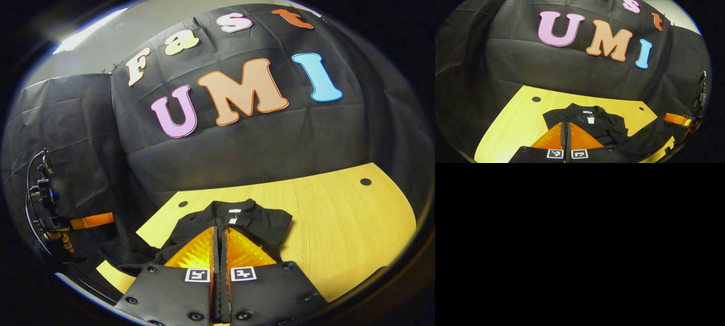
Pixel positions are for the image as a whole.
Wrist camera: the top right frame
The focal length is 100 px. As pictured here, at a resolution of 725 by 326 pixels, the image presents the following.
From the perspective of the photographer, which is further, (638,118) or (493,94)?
(493,94)

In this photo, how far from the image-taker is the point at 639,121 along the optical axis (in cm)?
48.4

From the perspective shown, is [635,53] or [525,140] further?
[635,53]

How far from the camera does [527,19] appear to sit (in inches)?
18.23

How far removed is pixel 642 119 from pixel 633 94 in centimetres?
33.8

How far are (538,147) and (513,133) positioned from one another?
29.4 cm

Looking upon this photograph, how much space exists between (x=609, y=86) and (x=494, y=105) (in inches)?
41.56

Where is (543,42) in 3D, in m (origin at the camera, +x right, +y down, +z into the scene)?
(-0.235, -0.295, 0.553)

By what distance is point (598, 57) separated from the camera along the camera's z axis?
64.4 cm

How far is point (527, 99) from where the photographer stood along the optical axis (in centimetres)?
45.5

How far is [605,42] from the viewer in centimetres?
61.2

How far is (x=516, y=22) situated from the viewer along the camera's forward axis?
451mm

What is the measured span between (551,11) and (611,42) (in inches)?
19.69

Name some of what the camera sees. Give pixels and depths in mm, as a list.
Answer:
- garment [603,123]: 398 mm
- thin white label [587,112]: 472 mm

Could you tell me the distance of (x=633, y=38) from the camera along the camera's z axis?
0.62 m

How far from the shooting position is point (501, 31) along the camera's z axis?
0.43 meters

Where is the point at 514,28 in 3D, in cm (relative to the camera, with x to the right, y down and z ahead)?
(-44.7, -43.4, 46.2)

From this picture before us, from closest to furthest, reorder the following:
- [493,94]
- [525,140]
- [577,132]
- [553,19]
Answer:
[577,132], [525,140], [553,19], [493,94]
